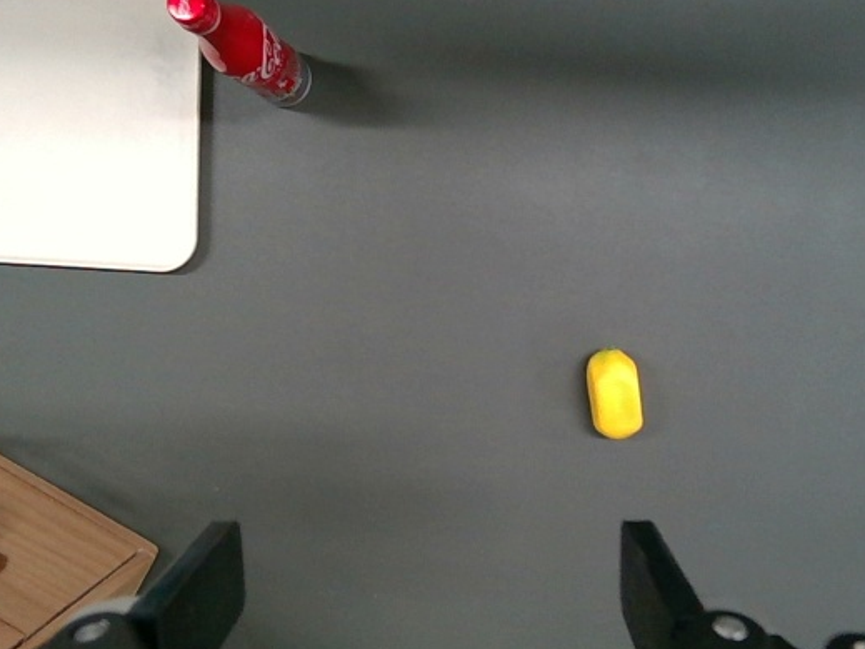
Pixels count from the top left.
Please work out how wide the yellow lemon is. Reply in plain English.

Just about 4.8 centimeters.

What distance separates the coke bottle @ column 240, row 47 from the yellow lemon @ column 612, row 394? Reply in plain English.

That's roughly 40.5 centimeters.

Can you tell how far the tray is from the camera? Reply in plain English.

Its depth is about 60.5 centimeters.

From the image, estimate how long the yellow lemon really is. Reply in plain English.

Around 8.3 centimeters, longest side.

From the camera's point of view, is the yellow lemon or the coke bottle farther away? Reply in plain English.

The yellow lemon is farther.

